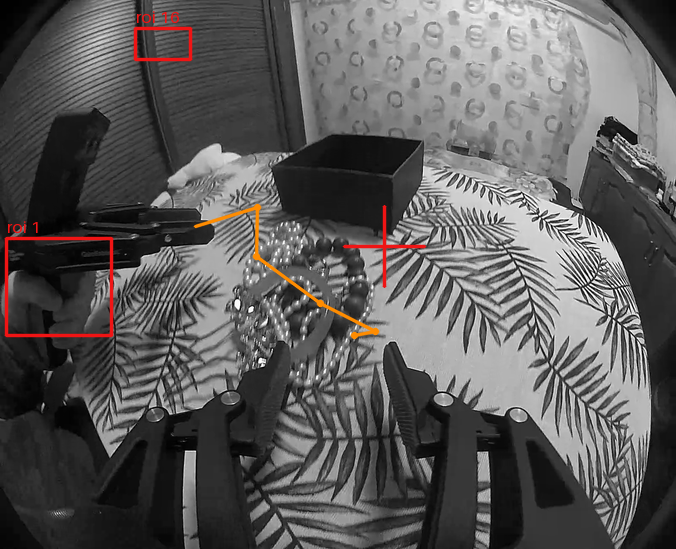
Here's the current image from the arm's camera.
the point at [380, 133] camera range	1.922 m.
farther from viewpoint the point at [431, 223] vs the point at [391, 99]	The point at [391, 99].
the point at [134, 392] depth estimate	0.140 m.
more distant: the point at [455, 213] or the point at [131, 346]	The point at [455, 213].
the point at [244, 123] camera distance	1.031 m.
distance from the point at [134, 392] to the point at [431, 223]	0.300 m.
